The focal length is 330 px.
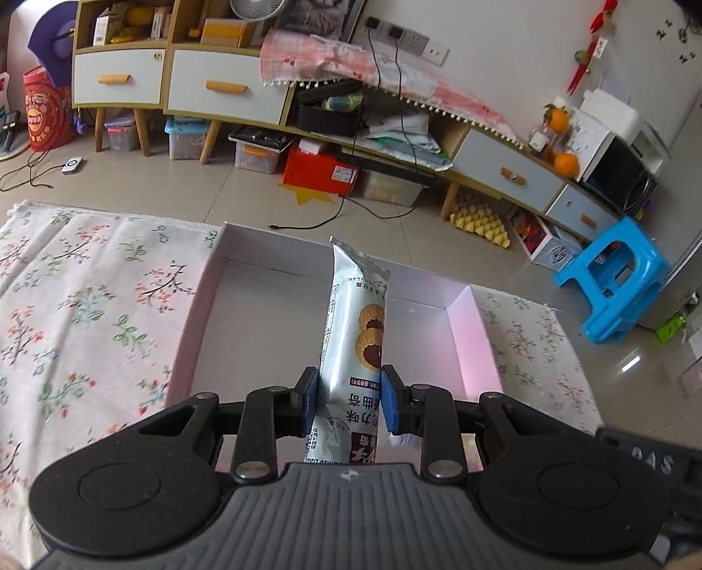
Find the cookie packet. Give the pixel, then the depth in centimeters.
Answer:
(356, 333), 14.2 centimeters

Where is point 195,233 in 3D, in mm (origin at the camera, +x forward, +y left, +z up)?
(300, 153, 66)

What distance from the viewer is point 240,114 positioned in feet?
2.628

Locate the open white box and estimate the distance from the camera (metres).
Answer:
(246, 307), 0.267 metres

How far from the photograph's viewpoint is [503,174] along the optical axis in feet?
3.175

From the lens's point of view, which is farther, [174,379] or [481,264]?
[481,264]

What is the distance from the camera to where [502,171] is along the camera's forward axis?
0.958 metres

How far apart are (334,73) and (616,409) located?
4.766ft

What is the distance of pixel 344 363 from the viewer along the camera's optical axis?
0.135 m

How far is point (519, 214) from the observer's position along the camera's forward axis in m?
1.333

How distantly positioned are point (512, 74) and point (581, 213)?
625 mm

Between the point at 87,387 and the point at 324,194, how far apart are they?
938 mm

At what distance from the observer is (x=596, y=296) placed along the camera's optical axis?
1.012 metres

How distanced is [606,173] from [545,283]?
0.534m

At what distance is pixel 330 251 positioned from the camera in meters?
0.287

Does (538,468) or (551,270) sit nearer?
(538,468)

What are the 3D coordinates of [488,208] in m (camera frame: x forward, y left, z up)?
(1.286, -0.611, 0.387)

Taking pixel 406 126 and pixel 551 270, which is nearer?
pixel 406 126

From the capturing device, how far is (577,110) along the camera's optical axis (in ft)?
2.962
